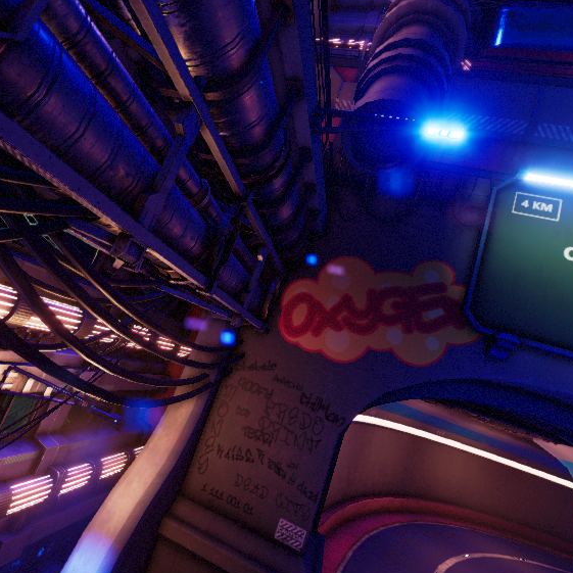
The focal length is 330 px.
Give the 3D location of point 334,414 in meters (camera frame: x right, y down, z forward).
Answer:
(1.63, 4.39, 11.17)

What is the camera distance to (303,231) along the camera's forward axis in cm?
1129

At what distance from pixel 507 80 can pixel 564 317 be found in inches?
486

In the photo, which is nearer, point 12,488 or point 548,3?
point 12,488

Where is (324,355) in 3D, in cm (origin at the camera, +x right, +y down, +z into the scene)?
(134, 253, 1180)

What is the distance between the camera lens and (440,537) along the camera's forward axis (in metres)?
30.8

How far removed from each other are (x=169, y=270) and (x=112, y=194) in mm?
2532

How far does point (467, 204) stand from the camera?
12.6 meters

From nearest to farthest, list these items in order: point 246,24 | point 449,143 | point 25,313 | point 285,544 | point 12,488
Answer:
point 246,24 < point 25,313 < point 12,488 < point 285,544 < point 449,143

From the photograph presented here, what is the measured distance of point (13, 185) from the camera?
3550 millimetres

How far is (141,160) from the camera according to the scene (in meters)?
4.50

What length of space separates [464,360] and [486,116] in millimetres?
11323

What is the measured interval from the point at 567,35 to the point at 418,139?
2908 centimetres

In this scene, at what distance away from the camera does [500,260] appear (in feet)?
36.8

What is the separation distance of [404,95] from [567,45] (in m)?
28.3

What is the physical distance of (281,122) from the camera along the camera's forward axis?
645cm

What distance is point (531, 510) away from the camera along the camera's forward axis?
4249cm

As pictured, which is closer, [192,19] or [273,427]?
[192,19]

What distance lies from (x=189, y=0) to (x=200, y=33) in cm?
38

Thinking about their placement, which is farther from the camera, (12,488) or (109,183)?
(12,488)

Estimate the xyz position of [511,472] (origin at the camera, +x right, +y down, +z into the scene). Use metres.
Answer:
(29.05, 24.17, 42.88)

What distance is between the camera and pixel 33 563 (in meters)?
10.2

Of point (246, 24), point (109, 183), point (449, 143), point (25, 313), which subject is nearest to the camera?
point (109, 183)
